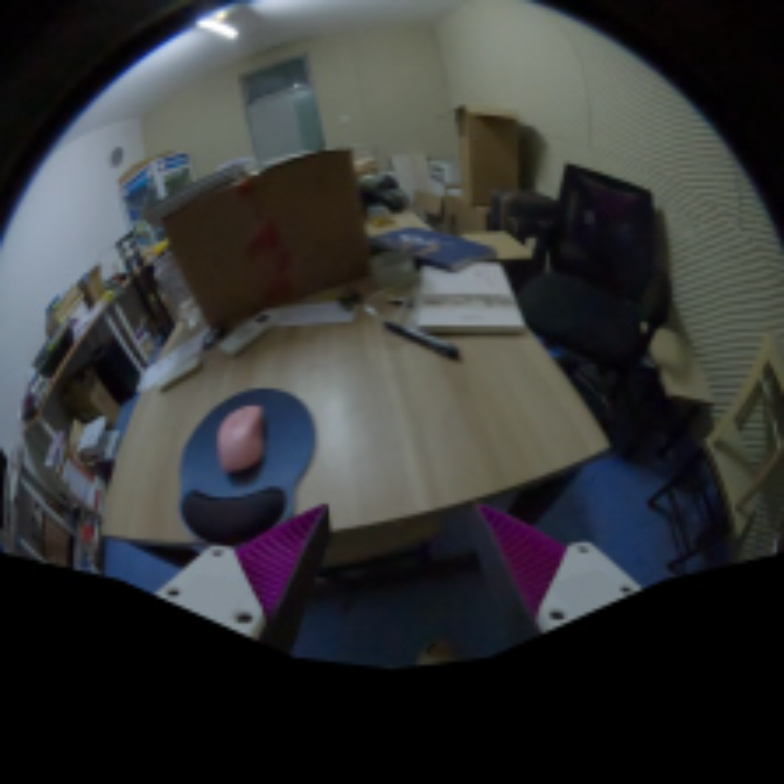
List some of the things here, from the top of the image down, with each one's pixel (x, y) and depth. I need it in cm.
1. brown cardboard box: [460, 218], 219.5 cm
2. brown cardboard box: [292, 229], 53.6 cm
3. blue book: [435, 250], 67.4 cm
4. black office chair: [603, 295], 98.6 cm
5. white book: [474, 299], 52.5 cm
6. dark blue mouse pad: [288, 421], 40.1 cm
7. pink computer mouse: [239, 435], 35.1 cm

